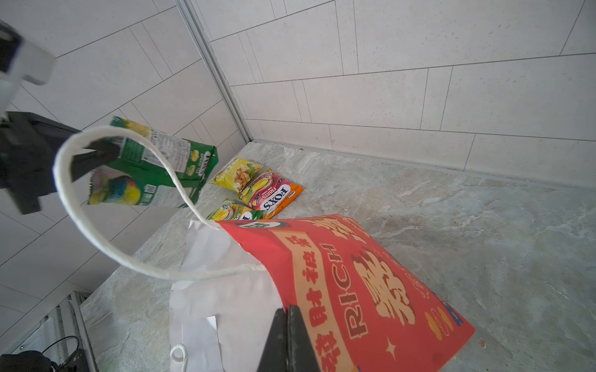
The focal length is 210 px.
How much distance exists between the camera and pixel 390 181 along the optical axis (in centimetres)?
50.0

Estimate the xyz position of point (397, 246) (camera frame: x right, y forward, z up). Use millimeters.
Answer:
(208, 397, -87)

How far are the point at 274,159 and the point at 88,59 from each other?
0.538 meters

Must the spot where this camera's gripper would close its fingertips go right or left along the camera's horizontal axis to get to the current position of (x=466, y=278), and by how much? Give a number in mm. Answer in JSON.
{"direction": "right", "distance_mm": 281}

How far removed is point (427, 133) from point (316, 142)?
318 mm

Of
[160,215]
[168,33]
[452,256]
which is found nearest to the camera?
[452,256]

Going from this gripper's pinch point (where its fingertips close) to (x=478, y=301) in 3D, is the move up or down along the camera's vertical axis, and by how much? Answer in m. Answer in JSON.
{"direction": "down", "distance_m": 0.092}

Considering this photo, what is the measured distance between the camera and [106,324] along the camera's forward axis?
502 mm

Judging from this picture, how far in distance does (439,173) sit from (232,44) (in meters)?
0.666

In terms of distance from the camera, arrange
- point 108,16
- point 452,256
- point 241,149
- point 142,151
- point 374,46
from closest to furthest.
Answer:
point 142,151 < point 452,256 < point 374,46 < point 108,16 < point 241,149

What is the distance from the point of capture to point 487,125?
39.6 centimetres

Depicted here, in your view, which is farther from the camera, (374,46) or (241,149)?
(241,149)

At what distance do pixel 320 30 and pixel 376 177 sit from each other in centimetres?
34.1

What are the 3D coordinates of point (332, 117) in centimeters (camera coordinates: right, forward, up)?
(12.5, 59.6, 21.1)

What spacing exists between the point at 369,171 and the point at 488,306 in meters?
0.327

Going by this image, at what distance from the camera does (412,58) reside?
15.67 inches

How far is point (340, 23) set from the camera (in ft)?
1.415

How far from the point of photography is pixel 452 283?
0.331 metres

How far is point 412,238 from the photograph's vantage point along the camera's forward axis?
39.7cm

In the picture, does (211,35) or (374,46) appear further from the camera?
(211,35)

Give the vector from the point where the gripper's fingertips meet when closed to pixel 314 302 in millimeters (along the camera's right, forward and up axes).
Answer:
(12, 9, 2)

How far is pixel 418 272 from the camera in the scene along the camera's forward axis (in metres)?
0.357

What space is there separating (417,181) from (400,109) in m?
0.157

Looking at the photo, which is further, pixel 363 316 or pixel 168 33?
pixel 168 33

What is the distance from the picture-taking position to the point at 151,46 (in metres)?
0.612

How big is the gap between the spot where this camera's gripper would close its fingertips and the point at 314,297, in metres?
0.016

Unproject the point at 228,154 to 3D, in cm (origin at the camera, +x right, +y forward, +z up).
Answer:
(-25.7, 88.6, 17.0)
